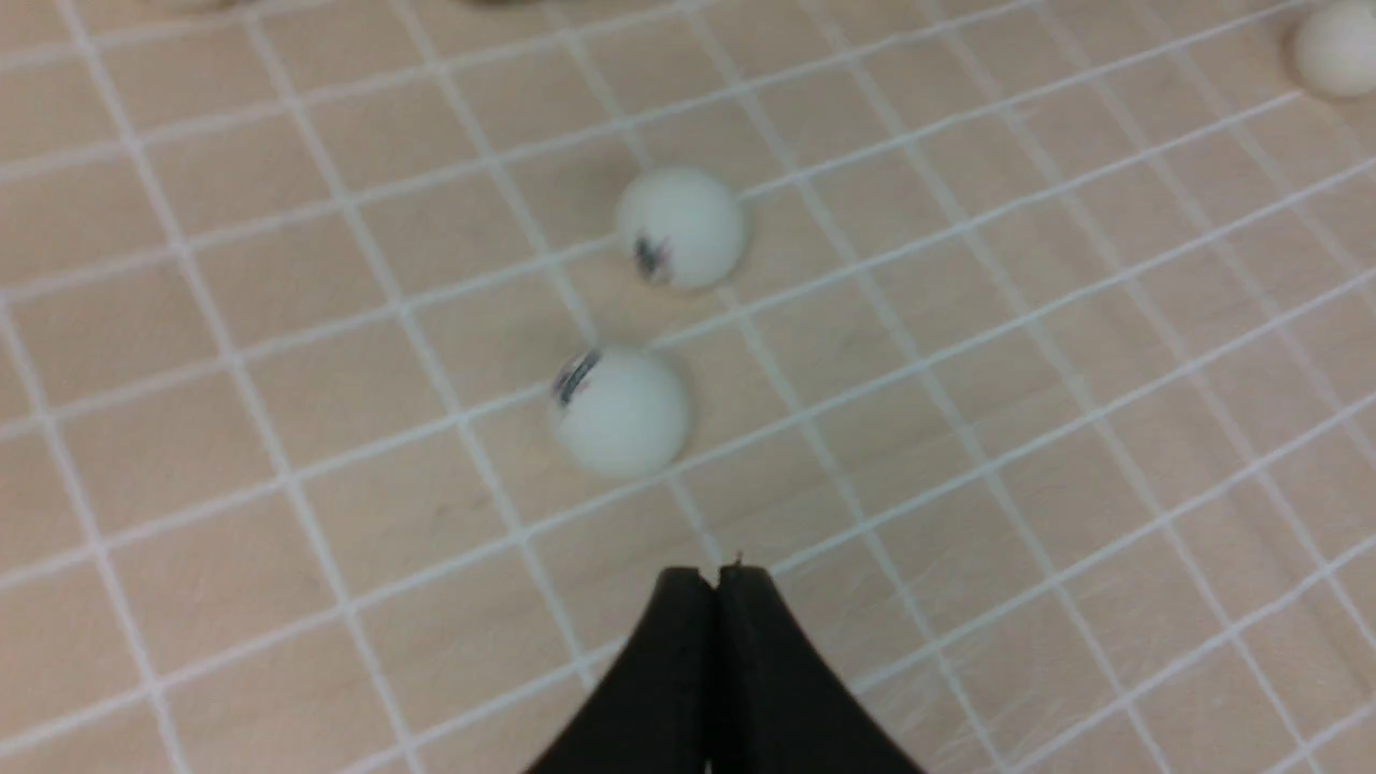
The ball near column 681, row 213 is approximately 4.1 cm in width.
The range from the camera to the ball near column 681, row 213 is 29.0 cm.
